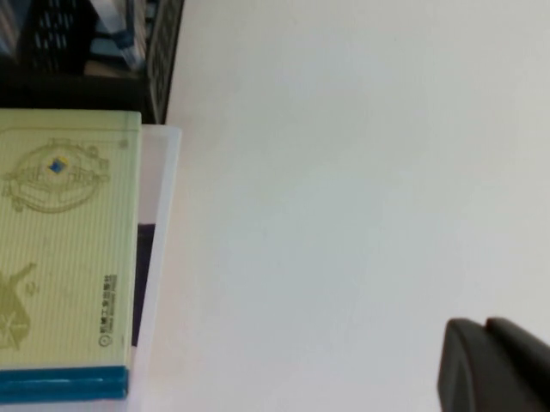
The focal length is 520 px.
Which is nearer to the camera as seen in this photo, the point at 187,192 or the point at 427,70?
the point at 187,192

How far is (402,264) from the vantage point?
16.18 inches

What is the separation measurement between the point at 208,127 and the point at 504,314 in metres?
0.279

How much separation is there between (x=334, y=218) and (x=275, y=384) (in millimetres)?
137

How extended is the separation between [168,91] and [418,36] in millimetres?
241

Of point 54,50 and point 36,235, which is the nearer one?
point 36,235

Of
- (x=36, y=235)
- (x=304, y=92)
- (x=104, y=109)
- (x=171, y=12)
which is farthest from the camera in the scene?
(x=304, y=92)

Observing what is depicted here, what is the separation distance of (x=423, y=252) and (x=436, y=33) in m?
0.222

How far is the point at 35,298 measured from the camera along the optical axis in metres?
0.309

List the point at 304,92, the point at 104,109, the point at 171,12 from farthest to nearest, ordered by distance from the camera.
the point at 304,92 → the point at 171,12 → the point at 104,109

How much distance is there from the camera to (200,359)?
0.371 metres

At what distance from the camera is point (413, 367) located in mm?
381

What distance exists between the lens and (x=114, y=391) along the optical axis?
0.976ft

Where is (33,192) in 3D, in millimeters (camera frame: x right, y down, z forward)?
(-151, -16, 333)

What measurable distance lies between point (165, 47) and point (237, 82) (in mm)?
79

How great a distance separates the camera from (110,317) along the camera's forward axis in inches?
12.17

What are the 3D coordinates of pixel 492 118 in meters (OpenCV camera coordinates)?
(0.197, -0.090, 0.471)

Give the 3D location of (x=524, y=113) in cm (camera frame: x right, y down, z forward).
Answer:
(22.8, -9.4, 47.5)

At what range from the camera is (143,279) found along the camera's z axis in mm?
342

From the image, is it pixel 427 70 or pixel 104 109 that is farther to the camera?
pixel 427 70

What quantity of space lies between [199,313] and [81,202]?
11.6 centimetres

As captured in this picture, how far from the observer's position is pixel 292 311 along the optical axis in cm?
38.9

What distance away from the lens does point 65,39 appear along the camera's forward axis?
15.88 inches
